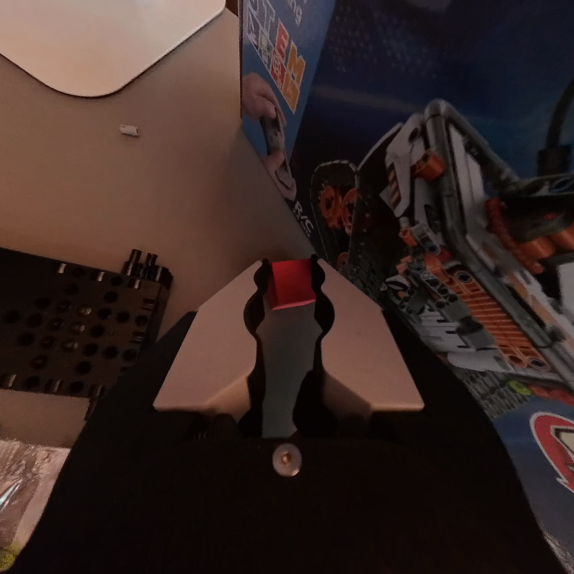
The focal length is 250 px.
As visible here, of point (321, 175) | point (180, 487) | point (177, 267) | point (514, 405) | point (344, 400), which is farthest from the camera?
point (177, 267)

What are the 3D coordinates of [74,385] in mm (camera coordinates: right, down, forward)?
(-94, 43, 113)

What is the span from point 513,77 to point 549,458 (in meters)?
0.120

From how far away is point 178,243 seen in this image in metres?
0.159

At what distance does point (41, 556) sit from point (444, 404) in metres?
0.083

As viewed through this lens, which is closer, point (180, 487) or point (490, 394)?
point (180, 487)

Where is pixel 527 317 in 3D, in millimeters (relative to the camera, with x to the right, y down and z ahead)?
(69, 9, 72)

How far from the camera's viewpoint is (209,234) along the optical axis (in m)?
0.165

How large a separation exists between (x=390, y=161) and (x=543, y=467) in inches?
4.97

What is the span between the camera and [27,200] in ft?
0.464

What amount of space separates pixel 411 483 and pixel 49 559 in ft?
0.203

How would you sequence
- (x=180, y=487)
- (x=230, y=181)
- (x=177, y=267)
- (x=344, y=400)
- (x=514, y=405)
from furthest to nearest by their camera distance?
(x=230, y=181) → (x=177, y=267) → (x=514, y=405) → (x=344, y=400) → (x=180, y=487)

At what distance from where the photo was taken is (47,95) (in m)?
0.156

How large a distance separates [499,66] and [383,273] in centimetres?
8.0

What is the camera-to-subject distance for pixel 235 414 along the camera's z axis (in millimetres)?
71

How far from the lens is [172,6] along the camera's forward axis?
0.189 metres

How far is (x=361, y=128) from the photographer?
0.296 ft

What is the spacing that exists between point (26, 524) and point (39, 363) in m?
0.069

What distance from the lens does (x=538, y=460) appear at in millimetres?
94

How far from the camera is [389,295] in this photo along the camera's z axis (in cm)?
12.6

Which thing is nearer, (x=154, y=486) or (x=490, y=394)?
(x=154, y=486)

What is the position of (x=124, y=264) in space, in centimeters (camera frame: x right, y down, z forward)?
(-8.6, -1.2, 13.5)

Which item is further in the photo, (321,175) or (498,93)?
(321,175)
